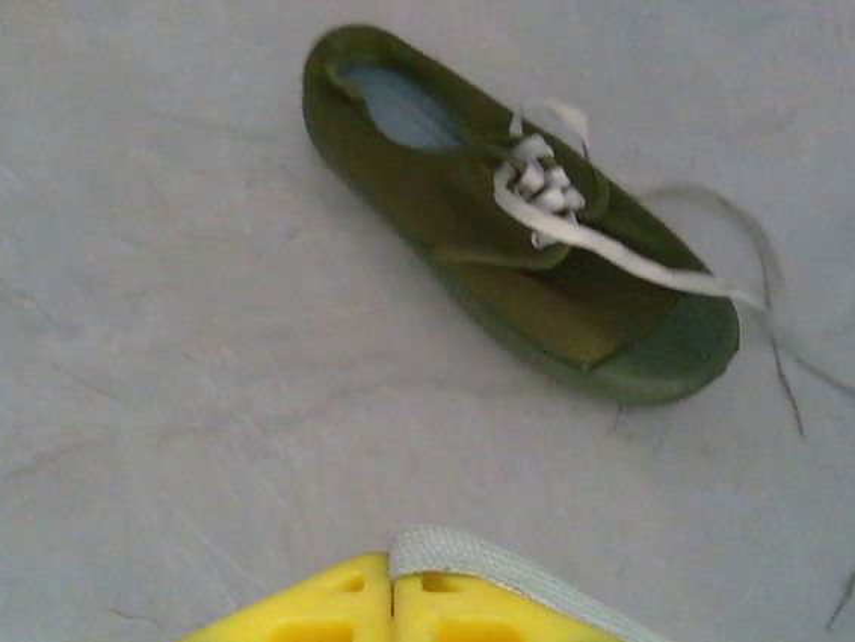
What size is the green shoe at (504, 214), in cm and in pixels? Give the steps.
Real size: about 25.4 cm
Edges: (314, 46), (700, 388)
Apparent size = sqrt((700 - 314)^2 + (388 - 46)^2) = 516 px
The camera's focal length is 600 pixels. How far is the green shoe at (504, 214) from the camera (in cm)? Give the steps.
Distance = focal length * real size / apparent size = 600 * 25.4 / 516 = 29.5 cm
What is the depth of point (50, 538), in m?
0.273
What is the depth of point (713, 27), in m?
0.391
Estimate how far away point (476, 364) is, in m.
0.308
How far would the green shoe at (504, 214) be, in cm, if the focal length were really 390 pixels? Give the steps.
Distance = focal length * real size / apparent size = 390 * 25.4 / 516 = 19.2 cm
